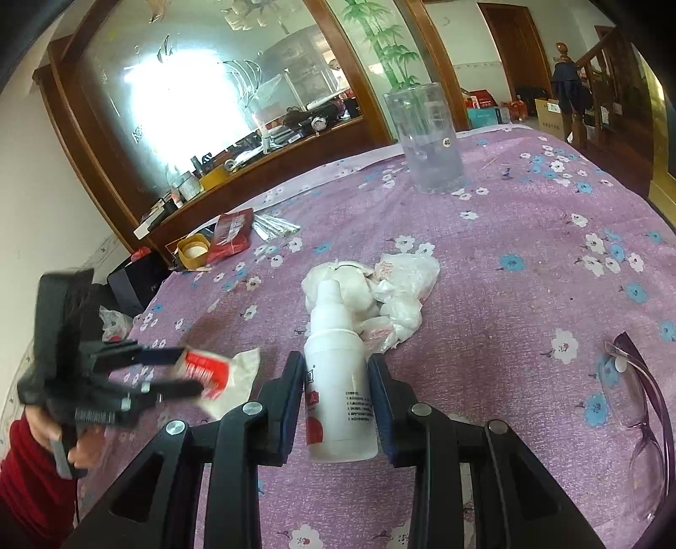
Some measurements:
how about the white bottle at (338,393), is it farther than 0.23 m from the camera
No.
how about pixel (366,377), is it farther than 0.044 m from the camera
Yes.
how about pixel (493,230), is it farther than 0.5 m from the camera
No.
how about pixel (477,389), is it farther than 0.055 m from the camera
Yes.
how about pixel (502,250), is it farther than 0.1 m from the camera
Yes.
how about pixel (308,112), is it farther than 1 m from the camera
No.
